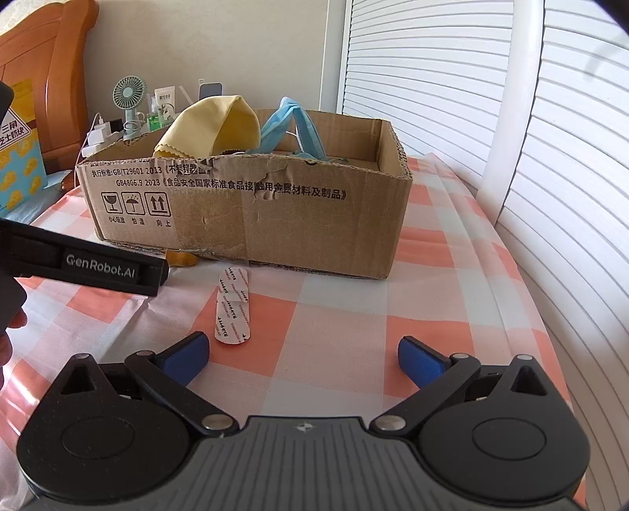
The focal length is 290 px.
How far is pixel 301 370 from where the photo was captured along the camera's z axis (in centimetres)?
14.5

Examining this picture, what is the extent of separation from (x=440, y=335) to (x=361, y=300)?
0.055 m

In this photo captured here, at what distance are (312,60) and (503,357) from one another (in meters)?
1.035

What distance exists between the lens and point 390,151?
24.3 cm

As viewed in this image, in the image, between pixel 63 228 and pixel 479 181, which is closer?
pixel 63 228

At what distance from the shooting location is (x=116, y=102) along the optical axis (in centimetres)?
60.8

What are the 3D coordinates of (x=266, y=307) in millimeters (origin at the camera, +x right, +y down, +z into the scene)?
(-24, 23, 179)

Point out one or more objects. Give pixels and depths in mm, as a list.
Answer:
- orange foam earplug [182,258]: 200 mm
- wrapped plaster [233,305]: 177 mm
- blue face mask [287,122]: 268 mm
- pale yellow cloth [212,126]: 219 mm
- small green fan [128,100]: 616 mm
- open cardboard box [275,212]: 175 mm

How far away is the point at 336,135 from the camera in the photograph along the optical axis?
0.366 m

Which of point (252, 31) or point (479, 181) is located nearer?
point (479, 181)

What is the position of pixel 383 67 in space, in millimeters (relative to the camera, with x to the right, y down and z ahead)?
(194, -510, 591)

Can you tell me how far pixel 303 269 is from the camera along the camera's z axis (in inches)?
8.03

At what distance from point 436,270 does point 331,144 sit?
246 mm

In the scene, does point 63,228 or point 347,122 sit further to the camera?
point 347,122

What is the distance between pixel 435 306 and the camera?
0.588 ft

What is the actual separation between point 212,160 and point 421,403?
0.161m

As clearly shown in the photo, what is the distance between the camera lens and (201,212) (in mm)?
184

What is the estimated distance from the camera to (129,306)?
0.170 meters
